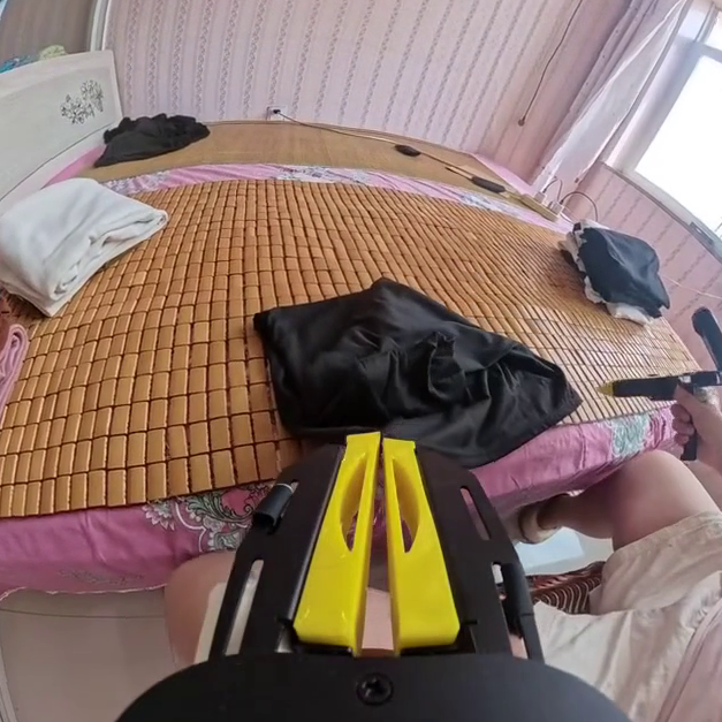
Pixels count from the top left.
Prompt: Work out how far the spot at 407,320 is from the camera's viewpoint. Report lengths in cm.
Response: About 53.1 cm.

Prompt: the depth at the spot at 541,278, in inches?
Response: Roughly 33.0 in.

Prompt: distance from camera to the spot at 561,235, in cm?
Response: The camera is 120.8 cm from the spot at 561,235.

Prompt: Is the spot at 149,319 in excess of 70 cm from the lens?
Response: no

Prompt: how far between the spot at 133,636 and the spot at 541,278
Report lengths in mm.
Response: Best guess: 1473 mm.

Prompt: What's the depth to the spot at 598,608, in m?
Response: I'd estimate 0.259 m.

